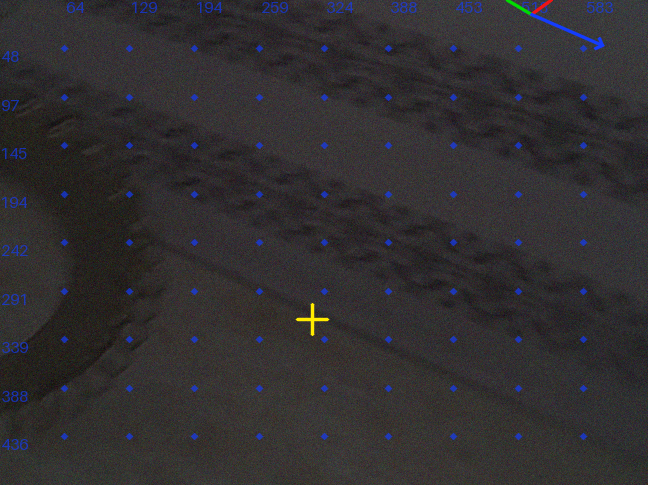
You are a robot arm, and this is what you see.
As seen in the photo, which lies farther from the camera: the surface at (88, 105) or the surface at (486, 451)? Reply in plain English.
Between the surface at (88, 105) and the surface at (486, 451), the greater distance from the camera belongs to the surface at (88, 105).
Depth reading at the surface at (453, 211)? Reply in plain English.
The distance from the camera to the surface at (453, 211) is 0.609m.
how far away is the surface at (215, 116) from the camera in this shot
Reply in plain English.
In camera coordinates, the surface at (215, 116) has a depth of 0.666m.
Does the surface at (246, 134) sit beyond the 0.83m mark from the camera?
No.
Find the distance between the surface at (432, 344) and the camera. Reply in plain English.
Looking through the camera, the surface at (432, 344) is about 0.642m away.
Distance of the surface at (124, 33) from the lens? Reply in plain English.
From the viewpoint of this photo, the surface at (124, 33) is 0.679m away.
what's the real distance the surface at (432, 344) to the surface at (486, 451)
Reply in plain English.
Straight-line distance, the surface at (432, 344) to the surface at (486, 451): 0.131m.
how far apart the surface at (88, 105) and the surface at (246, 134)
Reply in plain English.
The 3D distance between the surface at (88, 105) and the surface at (246, 134) comes to 0.170m.
